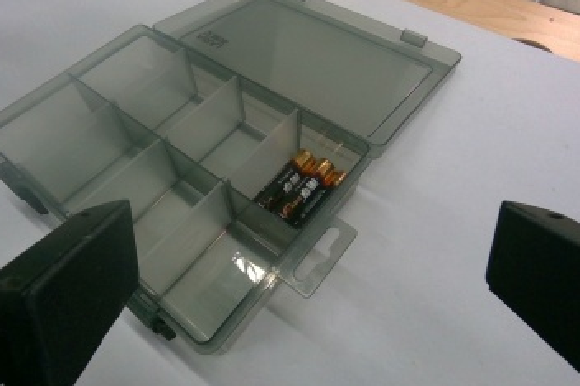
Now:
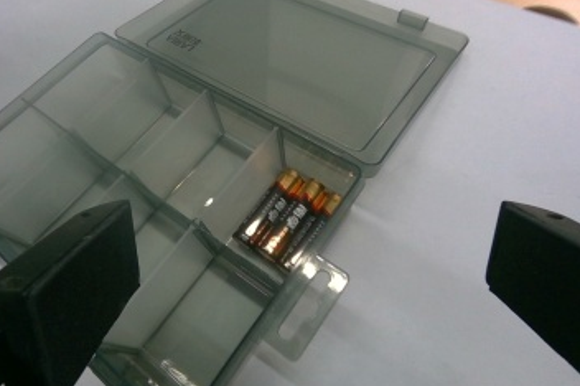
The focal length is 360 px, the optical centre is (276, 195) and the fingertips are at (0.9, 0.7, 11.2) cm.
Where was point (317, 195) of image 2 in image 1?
[327, 173]
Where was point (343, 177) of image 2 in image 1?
[350, 159]
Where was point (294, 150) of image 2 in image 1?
[309, 134]
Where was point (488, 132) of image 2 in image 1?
[477, 133]
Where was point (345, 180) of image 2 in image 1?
[352, 161]
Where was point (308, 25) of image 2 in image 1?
[322, 36]
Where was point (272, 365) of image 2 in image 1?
[282, 317]
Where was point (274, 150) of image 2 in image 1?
[292, 131]
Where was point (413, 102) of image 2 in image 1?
[411, 103]
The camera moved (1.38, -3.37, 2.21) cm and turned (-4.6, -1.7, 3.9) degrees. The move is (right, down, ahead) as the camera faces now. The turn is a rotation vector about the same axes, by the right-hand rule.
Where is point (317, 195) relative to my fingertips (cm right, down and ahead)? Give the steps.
In image 1: (327, 173)
Lens distortion: small
With the camera's turn undone = (327, 173) rotated by (4.6, 1.7, -3.9) degrees = (336, 140)
Disparity in y = 140 - 195 = -55 px
Pixels from centre = 140 - 195 = -55 px
Depth = (focal length · move down - pixels from centre · move ahead) / disparity = (360 · (-3.37) - (-55) · 2.21) / (-55) = (-1213.2 - (-121.55)) / (-55) = -1091.65 / (-55) = 19.8 cm
Right of the camera = (x - centre x) · depth / focal length = (317 - 276) · 19.8 / 360 = 2.3 cm
Down from the camera = (y - centre y) · depth / focal length = (195 - 195) · 19.8 / 360 = 0.0 cm
From the fingertips = (right, down, depth) - fingertips = (2.3, 0.0, 19.8) - (0.9, 0.7, 11.2) = (1.4, -0.7, 8.6) cm
Would closing now pinch that exact spot? no
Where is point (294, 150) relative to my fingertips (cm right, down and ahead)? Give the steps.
In image 1: (309, 134)
Lens distortion: small
With the camera's turn undone = (309, 134) rotated by (4.6, 1.7, -3.9) degrees = (315, 101)
Disparity in y = 101 - 150 = -49 px
Pixels from centre = 101 - 195 = -94 px
Depth = (focal length · move down - pixels from centre · move ahead) / disparity = (360 · (-3.37) - (-94) · 2.21) / (-49) = (-1213.2 - (-207.74)) / (-49) = -1005.46 / (-49) = 20.5 cm
Right of the camera = (x - centre x) · depth / focal length = (294 - 276) · 20.5 / 360 = 1.0 cm
Down from the camera = (y - centre y) · depth / focal length = (150 - 195) · 20.5 / 360 = -2.6 cm
From the fingertips = (right, down, depth) - fingertips = (1.0, -2.6, 20.5) - (0.9, 0.7, 11.2) = (0.1, -3.3, 9.3) cm
Would closing now pinch that exact spot? no
